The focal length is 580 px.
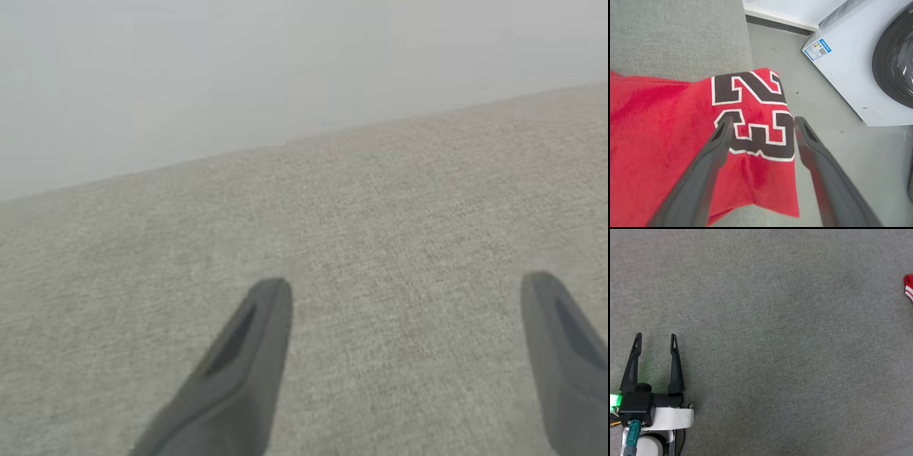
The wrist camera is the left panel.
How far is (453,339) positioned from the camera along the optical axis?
0.155 m

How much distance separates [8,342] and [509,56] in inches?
17.47

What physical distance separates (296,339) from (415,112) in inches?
15.14

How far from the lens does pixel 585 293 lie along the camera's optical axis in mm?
157

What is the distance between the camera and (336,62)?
491 mm

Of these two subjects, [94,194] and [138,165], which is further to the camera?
[138,165]

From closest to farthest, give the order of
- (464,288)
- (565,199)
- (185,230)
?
1. (464,288)
2. (565,199)
3. (185,230)

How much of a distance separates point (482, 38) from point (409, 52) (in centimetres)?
6.6

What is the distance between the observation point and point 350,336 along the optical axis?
16.5 centimetres

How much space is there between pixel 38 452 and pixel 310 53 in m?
0.390

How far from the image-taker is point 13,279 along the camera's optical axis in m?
0.235

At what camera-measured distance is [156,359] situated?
6.93 inches

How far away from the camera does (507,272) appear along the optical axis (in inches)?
6.82

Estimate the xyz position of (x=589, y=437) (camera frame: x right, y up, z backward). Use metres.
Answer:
(0.037, -0.027, -0.068)

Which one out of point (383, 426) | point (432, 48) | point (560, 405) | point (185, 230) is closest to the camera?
point (560, 405)

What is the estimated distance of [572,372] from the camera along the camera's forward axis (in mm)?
74

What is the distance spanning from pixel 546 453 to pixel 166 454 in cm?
8.3

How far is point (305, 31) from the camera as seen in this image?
477 millimetres

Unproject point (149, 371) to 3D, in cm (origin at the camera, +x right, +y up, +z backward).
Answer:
(-4.2, -4.0, -17.2)

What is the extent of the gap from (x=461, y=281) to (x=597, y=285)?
4.1 centimetres

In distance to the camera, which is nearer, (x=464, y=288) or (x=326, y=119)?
(x=464, y=288)

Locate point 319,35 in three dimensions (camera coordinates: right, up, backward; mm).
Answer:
(14, 154, -479)

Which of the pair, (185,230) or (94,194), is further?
(94,194)
